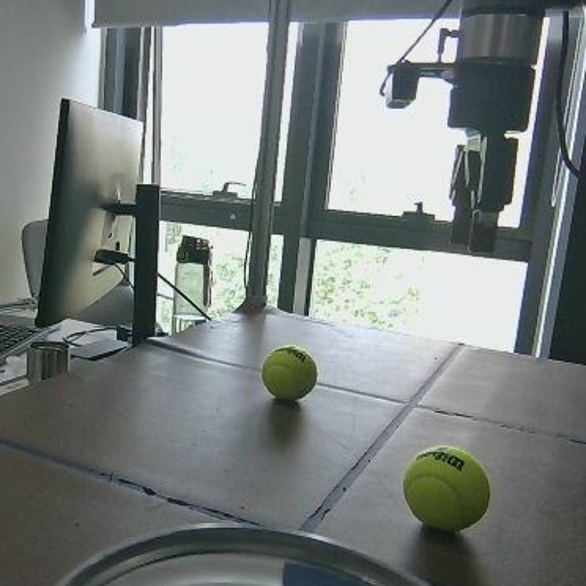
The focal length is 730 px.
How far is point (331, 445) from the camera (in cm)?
76.5
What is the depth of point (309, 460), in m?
0.719
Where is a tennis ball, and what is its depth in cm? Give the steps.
Location: (446, 484)
Opposite edges: (404, 489), (489, 489)
Size in the image = 489 - 404 = 85 px
Actual size ~ 6.4 cm
Distance from the camera = focal length * actual size / size in the image = 730 * 6.4 / 85 = 55.0 cm
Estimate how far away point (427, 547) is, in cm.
56.9
